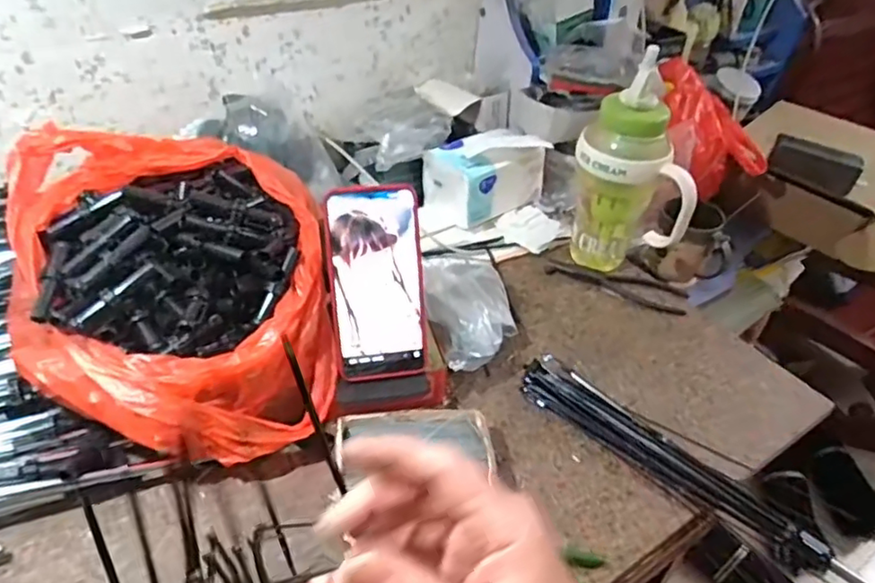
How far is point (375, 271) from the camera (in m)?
0.504
